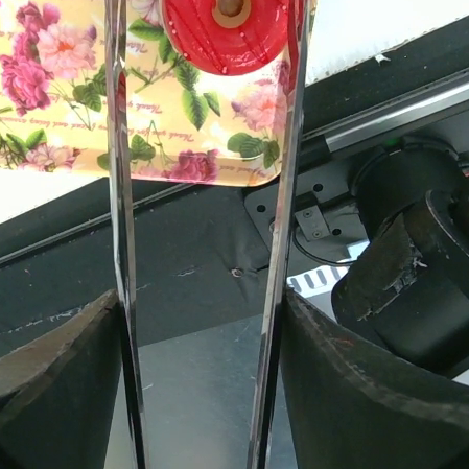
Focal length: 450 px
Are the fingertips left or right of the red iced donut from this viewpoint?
left
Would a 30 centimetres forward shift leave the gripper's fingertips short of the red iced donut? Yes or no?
no
